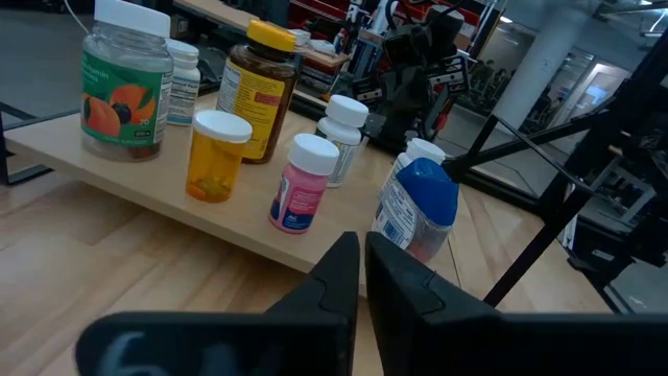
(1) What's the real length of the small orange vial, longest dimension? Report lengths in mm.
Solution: Around 76 millimetres long.
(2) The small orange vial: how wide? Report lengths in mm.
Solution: I'd put it at 39 millimetres.
